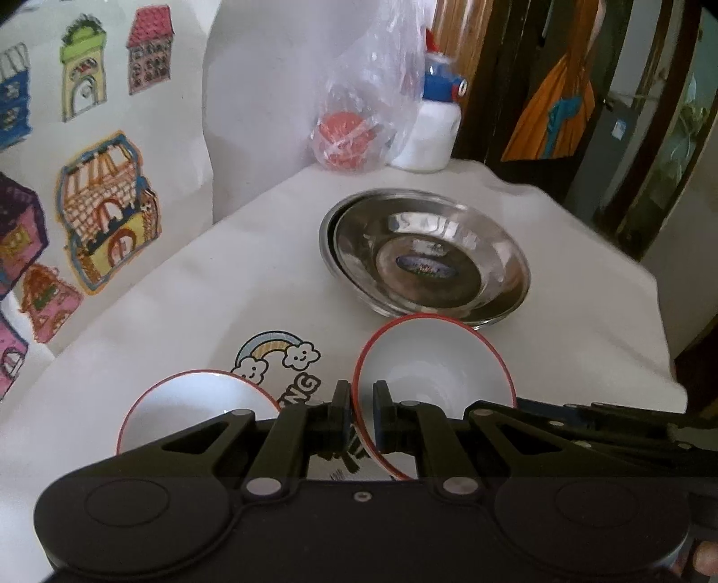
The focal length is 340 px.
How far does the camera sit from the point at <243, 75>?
roughly 226 millimeters
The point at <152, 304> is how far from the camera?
roughly 216 millimeters
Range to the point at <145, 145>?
roughly 181 millimeters
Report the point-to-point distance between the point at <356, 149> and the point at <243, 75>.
roughly 154 millimeters
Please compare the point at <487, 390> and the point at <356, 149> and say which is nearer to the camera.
the point at <487, 390>
